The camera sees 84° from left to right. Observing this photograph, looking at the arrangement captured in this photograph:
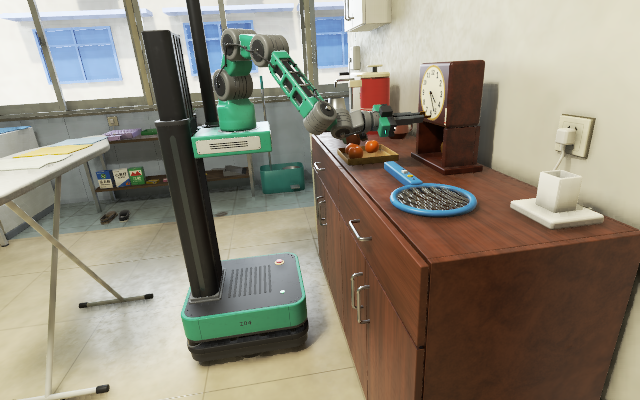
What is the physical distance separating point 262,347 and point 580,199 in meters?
1.251

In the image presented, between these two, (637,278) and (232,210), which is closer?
(637,278)

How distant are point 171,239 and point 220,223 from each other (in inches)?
15.83

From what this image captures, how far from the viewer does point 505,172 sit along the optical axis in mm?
1090

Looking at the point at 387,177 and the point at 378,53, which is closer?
the point at 387,177

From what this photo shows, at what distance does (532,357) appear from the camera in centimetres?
74.1

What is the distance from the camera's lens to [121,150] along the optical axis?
140.14 inches

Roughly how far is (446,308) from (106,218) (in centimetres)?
328.2

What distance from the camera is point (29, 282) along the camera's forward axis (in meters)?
2.220

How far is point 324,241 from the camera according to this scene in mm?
1883

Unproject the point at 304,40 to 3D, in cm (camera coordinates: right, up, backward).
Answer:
(-15.5, 159.7, -354.2)

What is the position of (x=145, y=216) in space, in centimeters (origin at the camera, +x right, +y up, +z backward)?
(-156.9, -14.8, -318.1)

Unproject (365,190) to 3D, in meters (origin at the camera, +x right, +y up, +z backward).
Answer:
(0.130, 0.027, -1.010)

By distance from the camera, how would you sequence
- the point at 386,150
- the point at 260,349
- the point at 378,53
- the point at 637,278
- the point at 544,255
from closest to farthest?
the point at 544,255 → the point at 637,278 → the point at 386,150 → the point at 260,349 → the point at 378,53

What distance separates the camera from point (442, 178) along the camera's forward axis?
1.068m

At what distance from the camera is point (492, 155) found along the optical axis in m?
1.145

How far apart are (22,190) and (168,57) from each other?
602 mm

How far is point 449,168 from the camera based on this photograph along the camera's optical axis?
3.586 ft

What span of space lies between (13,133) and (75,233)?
1056 mm

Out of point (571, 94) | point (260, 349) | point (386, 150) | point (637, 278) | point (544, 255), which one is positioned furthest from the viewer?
point (260, 349)

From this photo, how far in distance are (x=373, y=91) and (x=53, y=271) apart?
1.635m

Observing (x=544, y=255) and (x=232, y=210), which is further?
(x=232, y=210)

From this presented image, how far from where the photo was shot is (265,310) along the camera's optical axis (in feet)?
4.695
